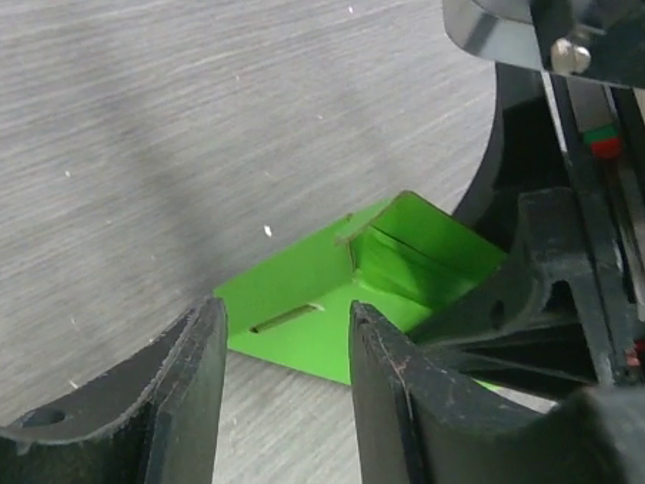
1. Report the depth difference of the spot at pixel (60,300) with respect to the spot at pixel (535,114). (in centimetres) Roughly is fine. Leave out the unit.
6
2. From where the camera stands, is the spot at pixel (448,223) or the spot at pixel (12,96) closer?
spot at pixel (448,223)
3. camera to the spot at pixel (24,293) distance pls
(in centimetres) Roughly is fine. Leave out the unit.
20
